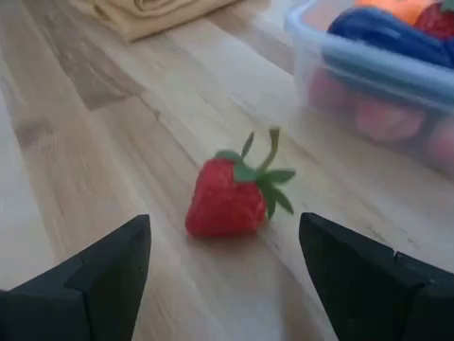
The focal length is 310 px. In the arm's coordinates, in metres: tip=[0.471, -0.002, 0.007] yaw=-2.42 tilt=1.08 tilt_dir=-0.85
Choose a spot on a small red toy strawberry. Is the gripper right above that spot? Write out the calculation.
Small red toy strawberry: at (226, 197)
Spot straight below the gripper: (222, 255)
Gap right in the picture ≈ 0.001 m
Gap up in the picture ≈ 0.012 m
Picture right, in the arm's axes = (cos(yaw), sin(yaw)) = (cos(-2.42), sin(-2.42)) = (-0.751, -0.661)
Picture up, in the arm's axes = (-sin(yaw), cos(yaw)) = (0.661, -0.751)
Move = gap right * picture right + gap up * picture up = 0.001 * (-0.751, -0.661) + 0.012 * (0.661, -0.751) = (0.007, -0.010) m
Goal = tip + move = (0.471, -0.002) + (0.007, -0.010) = (0.478, -0.012) m
Distance to move = sqrt(0.007^2 + (-0.010)^2) = 0.012 m
Lined up (within 0.02 m)? 0.012 < 0.02, so yes
